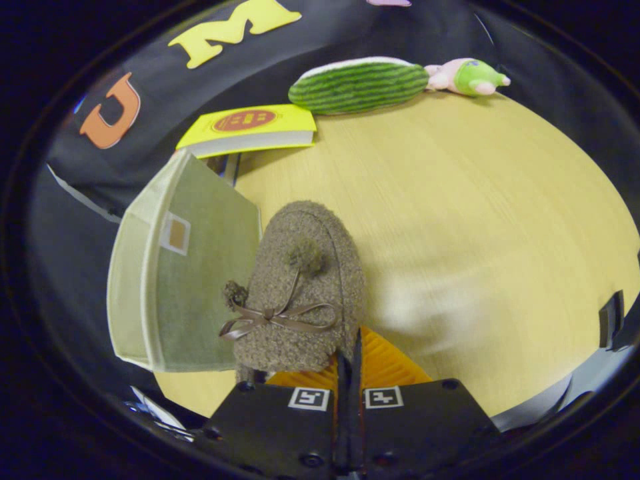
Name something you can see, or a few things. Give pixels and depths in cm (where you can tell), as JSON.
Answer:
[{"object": "shoe", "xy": [304, 287]}, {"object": "green storage box", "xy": [193, 280], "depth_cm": 16.2}, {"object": "desk", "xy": [481, 220], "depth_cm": 19.7}]

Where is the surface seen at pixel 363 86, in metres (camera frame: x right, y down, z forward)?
(0.064, -0.317, 0.281)

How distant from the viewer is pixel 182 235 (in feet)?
0.551

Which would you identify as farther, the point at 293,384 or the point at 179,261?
the point at 179,261

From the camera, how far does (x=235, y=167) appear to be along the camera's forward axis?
17.36 inches

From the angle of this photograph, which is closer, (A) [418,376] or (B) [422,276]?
(A) [418,376]

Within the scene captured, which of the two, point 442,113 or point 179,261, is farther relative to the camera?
point 442,113

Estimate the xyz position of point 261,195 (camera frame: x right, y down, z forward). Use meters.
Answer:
(-0.102, -0.087, 0.354)

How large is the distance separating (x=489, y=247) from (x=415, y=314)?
0.392 feet

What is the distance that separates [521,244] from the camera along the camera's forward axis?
0.537 ft

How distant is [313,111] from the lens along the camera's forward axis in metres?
0.383

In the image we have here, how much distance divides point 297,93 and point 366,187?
11.49 inches

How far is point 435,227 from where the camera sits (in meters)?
0.217

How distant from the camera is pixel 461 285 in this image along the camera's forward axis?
179mm

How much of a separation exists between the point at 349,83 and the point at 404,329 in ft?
1.434

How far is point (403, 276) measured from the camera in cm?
20.8

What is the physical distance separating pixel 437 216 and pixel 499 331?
16.8 centimetres

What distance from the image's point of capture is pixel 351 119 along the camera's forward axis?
378mm
